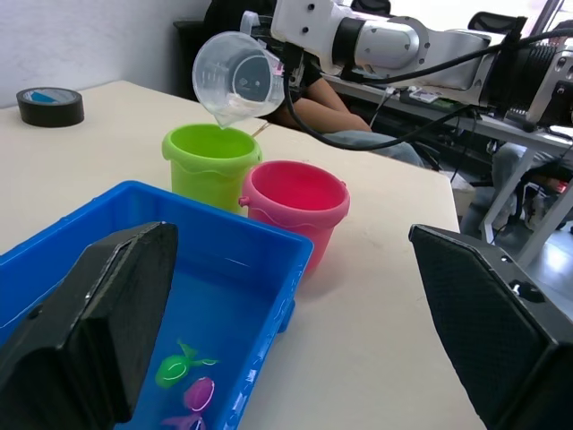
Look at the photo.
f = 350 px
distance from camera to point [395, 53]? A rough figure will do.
About 12 inches

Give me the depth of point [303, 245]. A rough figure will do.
About 12 inches

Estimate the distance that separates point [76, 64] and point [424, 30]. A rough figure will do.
About 29 inches

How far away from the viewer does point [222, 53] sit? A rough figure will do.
About 15 inches

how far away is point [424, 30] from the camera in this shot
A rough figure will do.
About 11 inches

